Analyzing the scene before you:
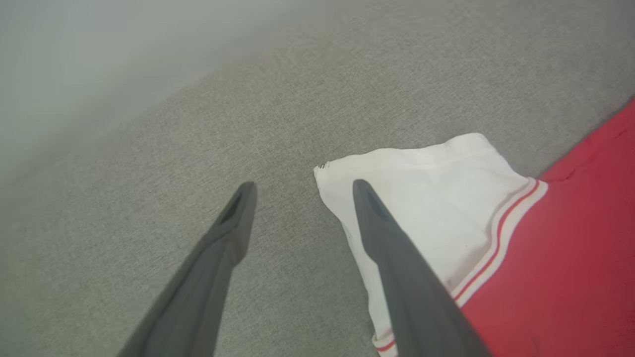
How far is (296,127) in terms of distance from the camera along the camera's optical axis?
21.2cm

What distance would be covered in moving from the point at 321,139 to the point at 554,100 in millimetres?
207

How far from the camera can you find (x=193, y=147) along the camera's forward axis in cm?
21.7

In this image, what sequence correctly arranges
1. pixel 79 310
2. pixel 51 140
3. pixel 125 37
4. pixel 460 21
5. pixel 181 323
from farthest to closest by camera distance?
pixel 51 140 > pixel 125 37 > pixel 460 21 > pixel 79 310 > pixel 181 323

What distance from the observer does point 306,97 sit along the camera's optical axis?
0.728 ft

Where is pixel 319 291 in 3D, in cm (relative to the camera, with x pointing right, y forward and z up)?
(0.1, 17.3, -8.7)

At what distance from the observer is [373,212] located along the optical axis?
8.4 cm

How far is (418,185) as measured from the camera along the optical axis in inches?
7.25

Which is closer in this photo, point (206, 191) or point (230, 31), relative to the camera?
point (206, 191)

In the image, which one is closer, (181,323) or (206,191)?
(181,323)

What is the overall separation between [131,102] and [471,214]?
1.533 ft

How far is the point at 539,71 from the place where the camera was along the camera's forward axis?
0.704ft

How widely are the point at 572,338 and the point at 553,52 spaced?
242mm

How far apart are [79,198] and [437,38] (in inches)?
14.46

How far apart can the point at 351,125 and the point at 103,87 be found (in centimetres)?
35.8

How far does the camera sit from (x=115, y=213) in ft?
0.67

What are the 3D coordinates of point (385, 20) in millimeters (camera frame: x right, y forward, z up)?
(69, 246, 152)

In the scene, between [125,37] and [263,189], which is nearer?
[263,189]

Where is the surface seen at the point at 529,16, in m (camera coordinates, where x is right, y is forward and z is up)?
(0.213, 0.235, 0.155)

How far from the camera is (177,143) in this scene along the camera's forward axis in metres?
0.22

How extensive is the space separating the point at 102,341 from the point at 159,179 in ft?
0.42

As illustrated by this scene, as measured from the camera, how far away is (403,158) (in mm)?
191

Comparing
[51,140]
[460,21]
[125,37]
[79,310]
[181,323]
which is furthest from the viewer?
[51,140]
